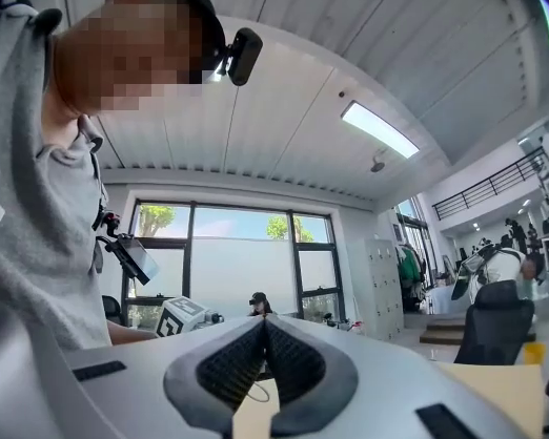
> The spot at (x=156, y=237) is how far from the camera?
approx. 2013mm
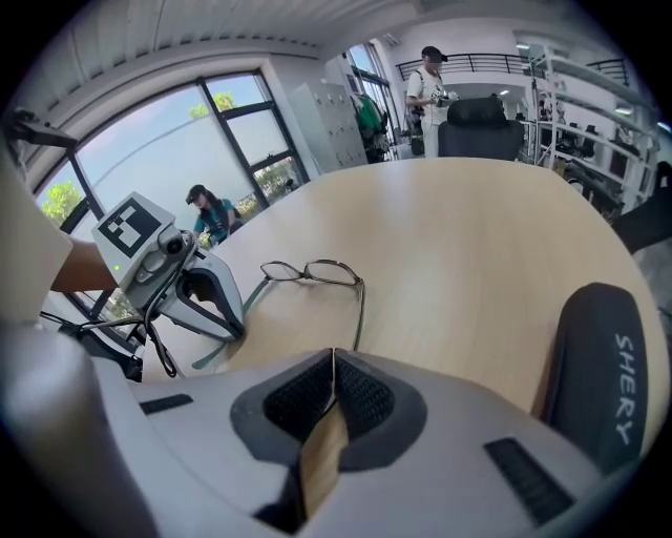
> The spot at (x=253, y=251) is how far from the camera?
approx. 352mm
